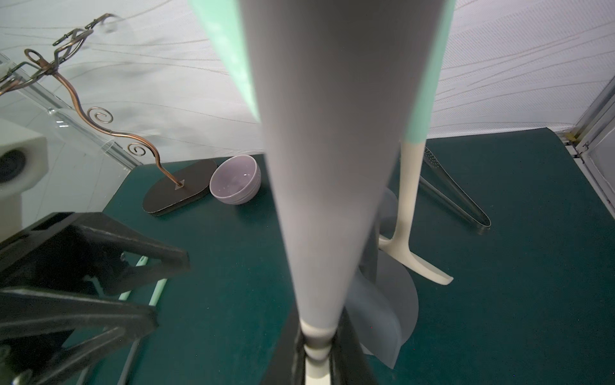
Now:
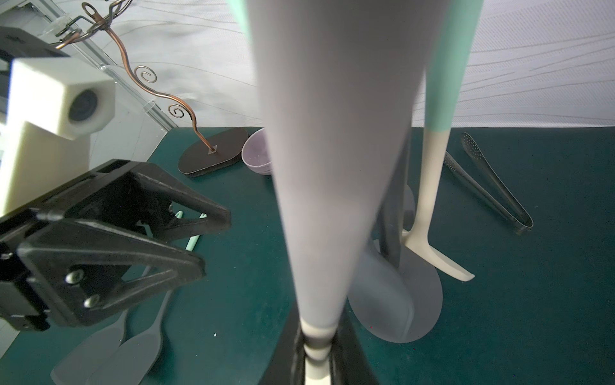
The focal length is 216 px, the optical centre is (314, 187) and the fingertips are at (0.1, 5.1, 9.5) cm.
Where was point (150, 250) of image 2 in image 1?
[91, 310]
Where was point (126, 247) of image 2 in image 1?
[62, 311]
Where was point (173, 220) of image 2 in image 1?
[126, 270]
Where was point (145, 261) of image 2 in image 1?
[86, 323]
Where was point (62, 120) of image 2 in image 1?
out of view
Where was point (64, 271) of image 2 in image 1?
out of view
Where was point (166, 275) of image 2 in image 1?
[113, 333]
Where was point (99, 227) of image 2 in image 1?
[28, 293]
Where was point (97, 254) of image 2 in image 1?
[26, 325]
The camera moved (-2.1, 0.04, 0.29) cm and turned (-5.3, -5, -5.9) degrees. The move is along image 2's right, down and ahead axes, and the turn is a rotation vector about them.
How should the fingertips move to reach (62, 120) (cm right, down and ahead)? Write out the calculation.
Match in image 1: out of view, so can't triangulate
Depth: about 10.8 cm
Right of the camera: about -12.7 cm
Down from the camera: about -3.1 cm
Offset = (right, down, depth) - fingertips = (-12.7, -3.1, 10.8) - (0.1, 5.1, 9.5) = (-12.8, -8.2, 1.3) cm
Between the fingers? no
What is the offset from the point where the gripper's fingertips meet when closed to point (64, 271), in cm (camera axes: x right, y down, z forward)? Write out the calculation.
Match in image 1: out of view, so can't triangulate
Depth: about 12.0 cm
Right of the camera: about -13.9 cm
Down from the camera: about 4.3 cm
Offset = (right, down, depth) - fingertips = (-13.9, 4.3, 12.0) - (0.1, 5.1, 9.5) = (-14.0, -0.8, 2.5) cm
Between the fingers? no
